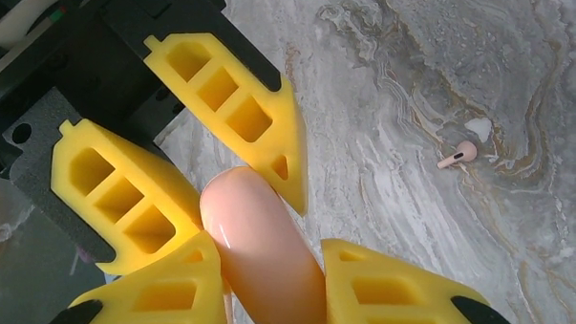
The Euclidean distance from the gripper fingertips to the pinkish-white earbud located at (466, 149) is 25.8 cm.
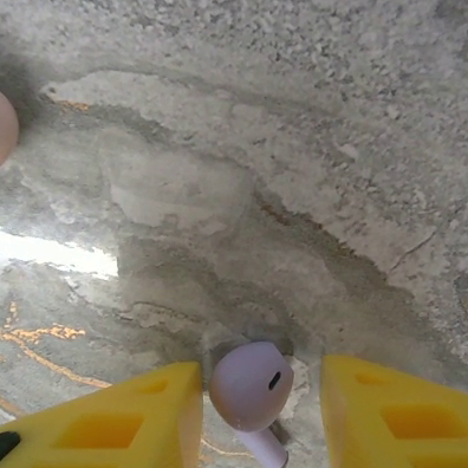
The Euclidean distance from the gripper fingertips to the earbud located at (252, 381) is 0.7 cm.
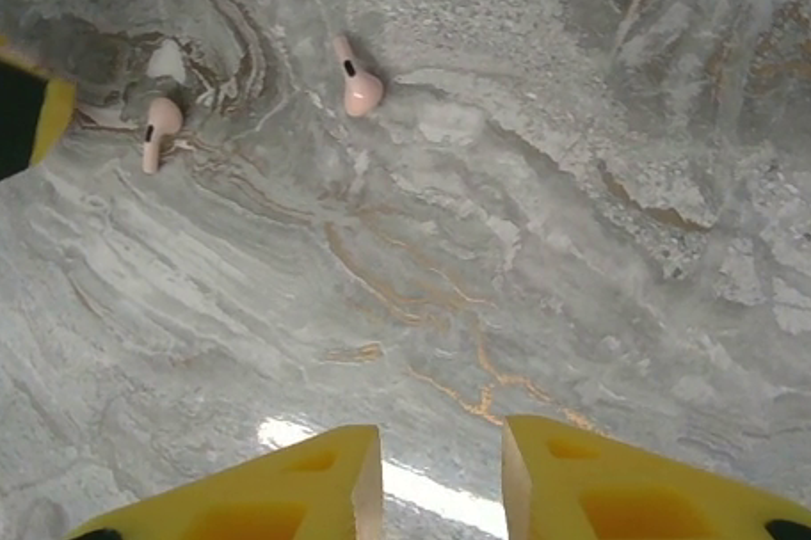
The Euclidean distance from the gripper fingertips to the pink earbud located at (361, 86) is 17.4 cm.
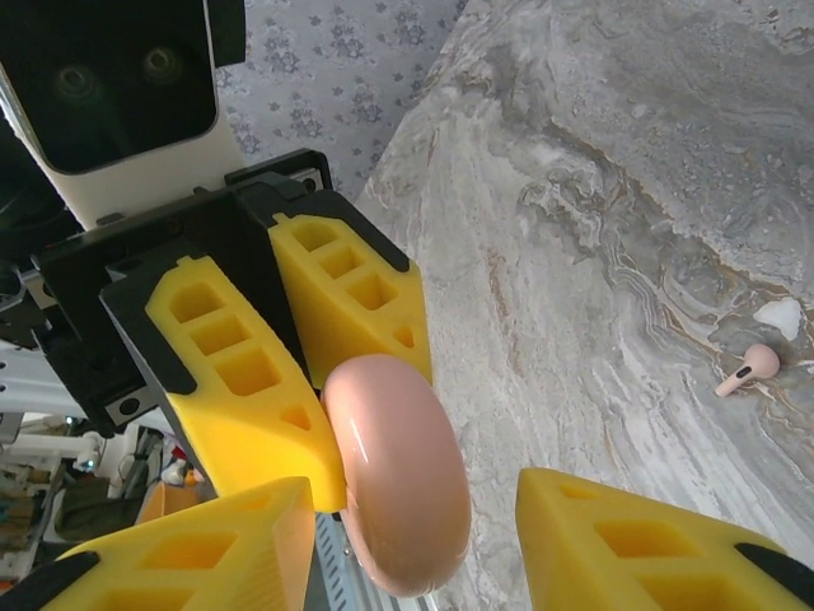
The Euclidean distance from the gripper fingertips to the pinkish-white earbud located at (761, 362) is 21.6 cm.
